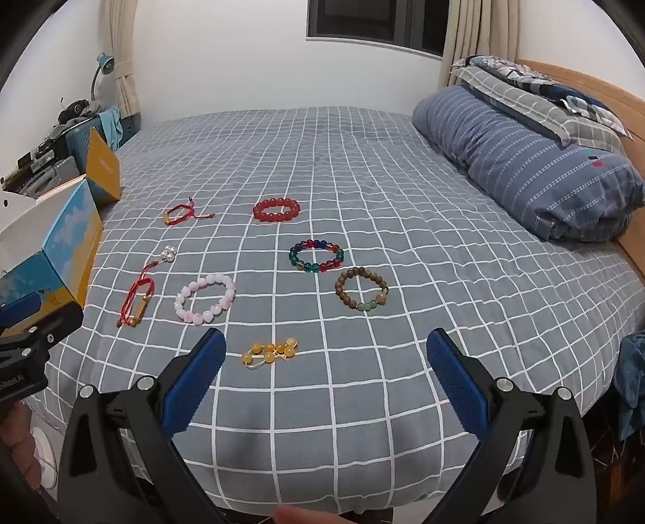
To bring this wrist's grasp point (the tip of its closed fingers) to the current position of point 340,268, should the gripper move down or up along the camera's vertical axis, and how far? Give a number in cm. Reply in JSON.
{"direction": "up", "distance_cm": 3.0}

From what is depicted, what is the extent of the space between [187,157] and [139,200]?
308 millimetres

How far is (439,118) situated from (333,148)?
41.8cm

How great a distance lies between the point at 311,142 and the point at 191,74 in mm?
854

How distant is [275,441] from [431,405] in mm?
136

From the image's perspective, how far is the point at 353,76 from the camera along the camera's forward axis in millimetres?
952

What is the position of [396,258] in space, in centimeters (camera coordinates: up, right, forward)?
(0.5, 9.1, 32.6)

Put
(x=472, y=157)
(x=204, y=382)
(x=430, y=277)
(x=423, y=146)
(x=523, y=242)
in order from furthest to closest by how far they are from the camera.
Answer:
(x=423, y=146), (x=472, y=157), (x=523, y=242), (x=430, y=277), (x=204, y=382)

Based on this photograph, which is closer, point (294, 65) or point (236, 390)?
point (236, 390)

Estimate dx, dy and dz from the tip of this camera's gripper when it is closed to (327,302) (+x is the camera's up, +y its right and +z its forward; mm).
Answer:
(-6, -3, 138)

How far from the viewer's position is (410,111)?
106.9 centimetres

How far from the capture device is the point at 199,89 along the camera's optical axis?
2.988 ft

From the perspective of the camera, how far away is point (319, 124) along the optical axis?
2.945ft

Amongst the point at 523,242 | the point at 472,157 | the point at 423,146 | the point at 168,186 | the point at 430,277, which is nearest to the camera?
the point at 430,277

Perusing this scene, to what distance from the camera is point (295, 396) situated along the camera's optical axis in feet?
0.604

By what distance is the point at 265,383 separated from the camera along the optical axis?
0.624 ft

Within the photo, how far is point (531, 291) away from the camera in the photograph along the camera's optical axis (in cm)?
28.3

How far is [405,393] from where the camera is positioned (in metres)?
0.192

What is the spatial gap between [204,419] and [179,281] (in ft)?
0.589

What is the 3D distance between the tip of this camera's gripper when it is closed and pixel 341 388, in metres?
0.095

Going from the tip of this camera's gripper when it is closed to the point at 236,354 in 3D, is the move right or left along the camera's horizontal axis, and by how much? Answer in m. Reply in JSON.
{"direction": "left", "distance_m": 0.087}

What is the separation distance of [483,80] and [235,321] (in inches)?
39.33

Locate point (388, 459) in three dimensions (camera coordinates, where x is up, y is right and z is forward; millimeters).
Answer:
(-156, 47, 148)

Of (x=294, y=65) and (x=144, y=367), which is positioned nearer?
(x=144, y=367)

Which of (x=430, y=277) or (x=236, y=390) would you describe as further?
(x=430, y=277)

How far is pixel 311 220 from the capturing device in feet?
1.262

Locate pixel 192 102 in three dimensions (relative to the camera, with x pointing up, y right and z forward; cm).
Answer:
(83.8, -71.3, 95.3)
